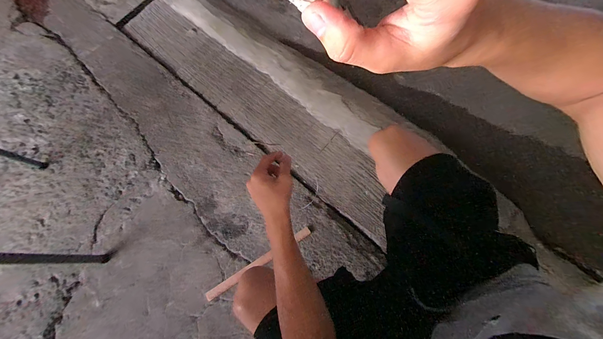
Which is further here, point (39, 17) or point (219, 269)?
point (39, 17)

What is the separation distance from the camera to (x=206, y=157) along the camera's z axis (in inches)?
36.75

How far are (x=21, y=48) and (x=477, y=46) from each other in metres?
1.900

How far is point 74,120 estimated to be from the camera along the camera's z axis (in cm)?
106.1

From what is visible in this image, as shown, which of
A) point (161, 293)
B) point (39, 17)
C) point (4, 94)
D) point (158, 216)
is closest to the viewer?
point (161, 293)

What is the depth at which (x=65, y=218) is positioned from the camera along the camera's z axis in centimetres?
90.8

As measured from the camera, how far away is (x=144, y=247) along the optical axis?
2.700ft

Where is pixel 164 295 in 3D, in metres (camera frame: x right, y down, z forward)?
(-0.411, 0.376, 0.759)

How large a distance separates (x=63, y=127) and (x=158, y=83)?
428mm

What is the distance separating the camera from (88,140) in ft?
3.319

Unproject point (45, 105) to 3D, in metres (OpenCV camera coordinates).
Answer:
(-1.120, -0.280, 1.108)

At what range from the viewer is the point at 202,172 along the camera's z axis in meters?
0.919

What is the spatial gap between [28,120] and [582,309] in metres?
1.687

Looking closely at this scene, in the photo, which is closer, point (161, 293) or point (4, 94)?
point (161, 293)

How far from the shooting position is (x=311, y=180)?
86.3 centimetres

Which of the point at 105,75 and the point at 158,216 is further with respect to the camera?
the point at 105,75

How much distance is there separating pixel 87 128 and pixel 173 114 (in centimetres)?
36.8

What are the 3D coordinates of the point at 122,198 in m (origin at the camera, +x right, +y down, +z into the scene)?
(-0.642, 0.105, 0.908)

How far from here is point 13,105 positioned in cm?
112.5

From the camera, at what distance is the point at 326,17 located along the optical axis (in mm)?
129

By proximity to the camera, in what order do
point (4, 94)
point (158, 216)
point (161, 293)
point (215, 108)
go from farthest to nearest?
1. point (4, 94)
2. point (215, 108)
3. point (158, 216)
4. point (161, 293)

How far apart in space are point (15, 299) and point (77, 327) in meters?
0.268

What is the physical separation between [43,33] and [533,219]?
7.163ft
